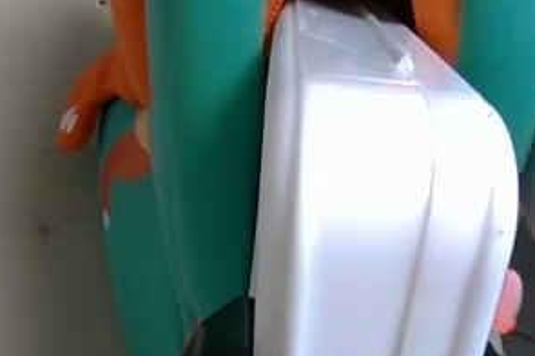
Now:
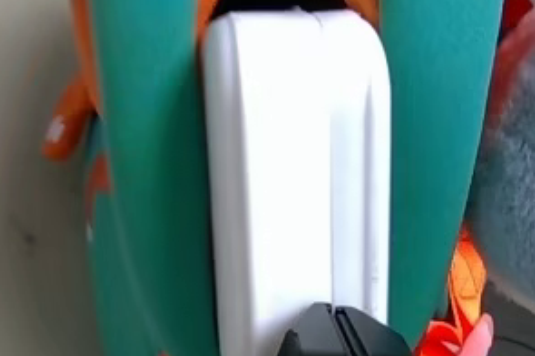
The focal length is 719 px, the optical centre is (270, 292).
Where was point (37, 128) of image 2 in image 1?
[52, 119]
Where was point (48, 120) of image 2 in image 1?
[62, 111]
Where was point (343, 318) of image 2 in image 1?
moved
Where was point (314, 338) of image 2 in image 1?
moved
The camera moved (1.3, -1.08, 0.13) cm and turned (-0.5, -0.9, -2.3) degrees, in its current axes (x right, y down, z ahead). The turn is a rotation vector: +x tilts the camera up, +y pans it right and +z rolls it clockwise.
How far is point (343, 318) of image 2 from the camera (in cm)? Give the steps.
Match in image 1: it moved, so can't triangulate
Estimated depth ≈ 12.1 cm
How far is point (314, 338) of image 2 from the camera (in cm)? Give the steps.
Match in image 1: it moved, so can't triangulate
Estimated depth ≈ 11.2 cm
